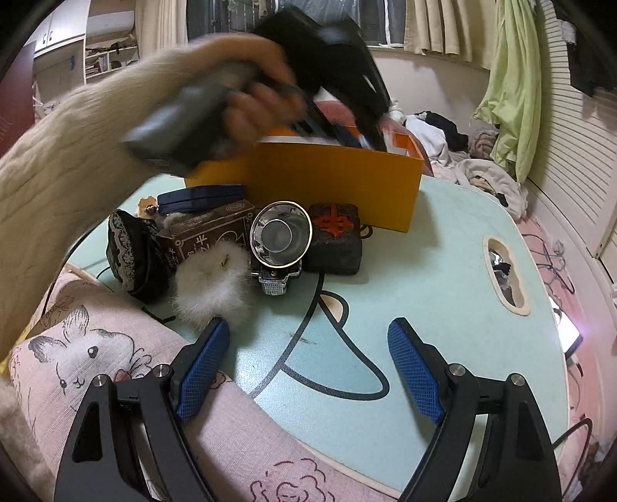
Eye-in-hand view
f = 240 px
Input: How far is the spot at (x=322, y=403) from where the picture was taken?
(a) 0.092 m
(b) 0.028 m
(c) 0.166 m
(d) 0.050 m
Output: (a)
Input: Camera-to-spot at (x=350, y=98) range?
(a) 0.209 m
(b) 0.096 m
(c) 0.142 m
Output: (c)
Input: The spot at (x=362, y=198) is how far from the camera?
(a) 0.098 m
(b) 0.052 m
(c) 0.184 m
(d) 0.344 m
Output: (c)
